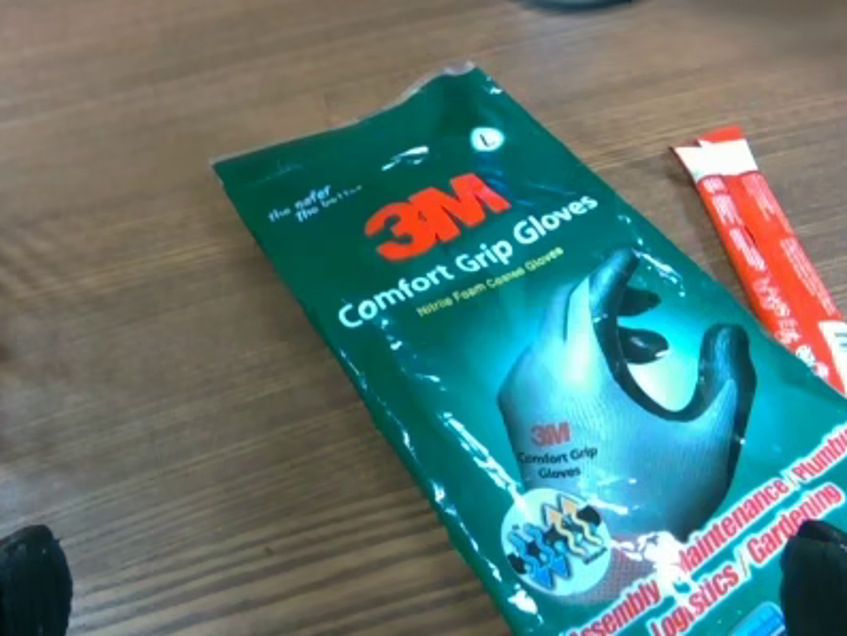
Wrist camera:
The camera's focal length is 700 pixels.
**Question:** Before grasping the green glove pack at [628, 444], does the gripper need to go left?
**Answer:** No.

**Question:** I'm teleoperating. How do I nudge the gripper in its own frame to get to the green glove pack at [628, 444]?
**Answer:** Right: 6.2 centimetres / down: 5.9 centimetres / forward: 10.6 centimetres.

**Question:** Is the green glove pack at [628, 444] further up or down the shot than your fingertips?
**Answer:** Up.

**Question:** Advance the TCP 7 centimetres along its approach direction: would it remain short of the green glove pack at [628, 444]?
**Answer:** Yes.

